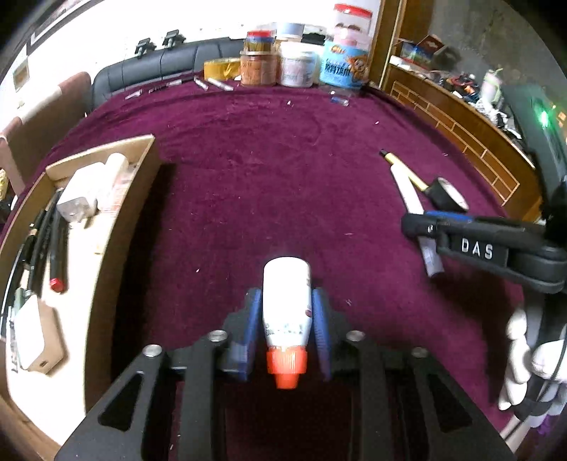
Between pixel <365, 190> and pixel <302, 277>, the greater distance from the camera belongs to pixel <365, 190>.
The camera sees pixel <183, 340> at a depth of 106 millimeters.
Comparing pixel <391, 331> with pixel <285, 153>, the nearer to the camera is pixel <391, 331>.
The z-distance from the camera to pixel <179, 226> is 153 millimeters.
Seen from the camera, pixel <269, 257> lies at a depth of 146 millimeters.
